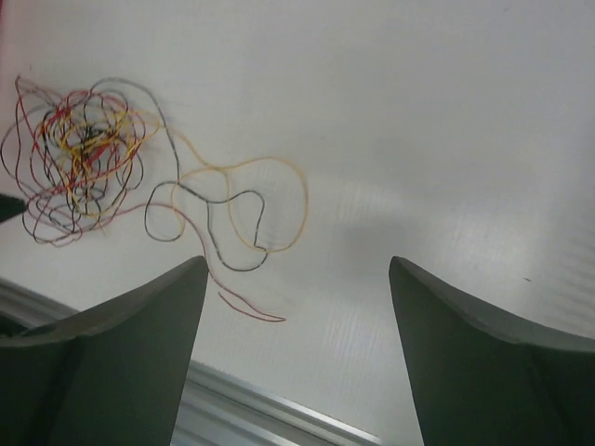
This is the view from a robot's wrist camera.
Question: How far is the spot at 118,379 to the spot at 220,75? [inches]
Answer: 13.9 inches

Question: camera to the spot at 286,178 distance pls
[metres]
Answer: Roughly 0.361 metres from the viewpoint.

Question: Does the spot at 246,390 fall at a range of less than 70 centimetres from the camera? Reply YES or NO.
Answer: YES

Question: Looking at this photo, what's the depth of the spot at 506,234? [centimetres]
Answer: Maybe 31.0 centimetres.

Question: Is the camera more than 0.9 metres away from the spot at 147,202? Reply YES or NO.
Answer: NO

